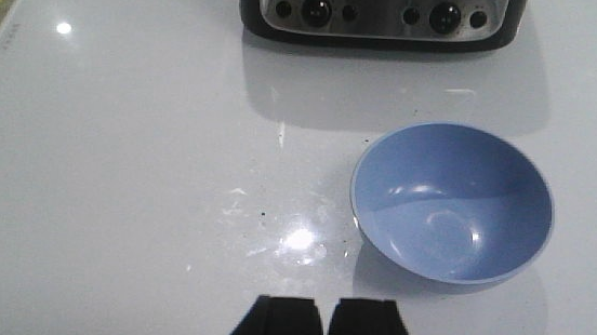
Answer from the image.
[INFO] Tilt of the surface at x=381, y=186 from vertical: 29 degrees
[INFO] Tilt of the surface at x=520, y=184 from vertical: 21 degrees
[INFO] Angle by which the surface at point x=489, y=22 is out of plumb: 17 degrees
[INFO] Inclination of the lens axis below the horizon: 50 degrees
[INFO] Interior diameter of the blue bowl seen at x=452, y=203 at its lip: 12.5 cm
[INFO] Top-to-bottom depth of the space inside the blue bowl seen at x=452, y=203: 5.0 cm
